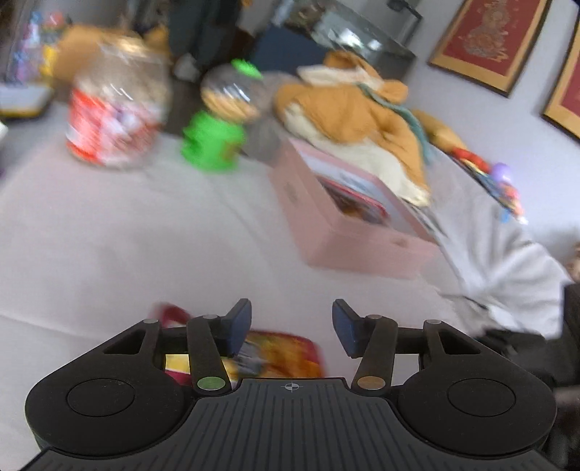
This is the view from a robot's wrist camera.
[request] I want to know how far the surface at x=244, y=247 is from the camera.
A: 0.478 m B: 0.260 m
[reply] B
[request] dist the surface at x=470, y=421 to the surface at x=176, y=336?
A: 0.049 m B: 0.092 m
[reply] B
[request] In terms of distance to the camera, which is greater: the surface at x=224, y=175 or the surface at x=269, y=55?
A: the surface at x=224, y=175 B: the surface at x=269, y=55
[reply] B
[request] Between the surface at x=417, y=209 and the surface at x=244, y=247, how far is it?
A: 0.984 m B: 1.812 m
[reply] A
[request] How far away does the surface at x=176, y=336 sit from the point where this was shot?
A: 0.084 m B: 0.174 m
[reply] A
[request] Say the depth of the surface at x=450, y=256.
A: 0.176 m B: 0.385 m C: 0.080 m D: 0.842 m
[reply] D
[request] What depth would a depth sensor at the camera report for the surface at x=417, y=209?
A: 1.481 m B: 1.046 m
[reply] B
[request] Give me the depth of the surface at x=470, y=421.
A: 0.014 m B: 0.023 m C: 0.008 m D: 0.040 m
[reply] D
